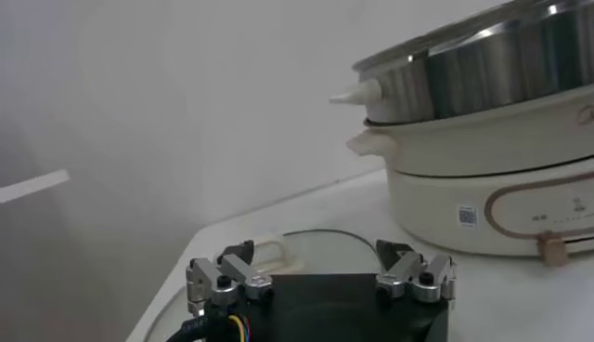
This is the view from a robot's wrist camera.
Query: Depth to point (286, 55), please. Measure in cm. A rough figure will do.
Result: Around 62 centimeters
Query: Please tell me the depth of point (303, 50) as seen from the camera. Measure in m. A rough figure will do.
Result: Around 0.62 meters
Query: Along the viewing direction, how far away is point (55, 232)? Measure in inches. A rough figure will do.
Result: Around 26 inches
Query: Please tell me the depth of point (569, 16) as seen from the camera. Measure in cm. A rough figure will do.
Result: Around 21 centimeters
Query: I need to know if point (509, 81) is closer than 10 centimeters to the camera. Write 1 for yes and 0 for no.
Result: 0
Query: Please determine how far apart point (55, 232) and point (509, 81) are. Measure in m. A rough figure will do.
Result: Around 0.84 meters
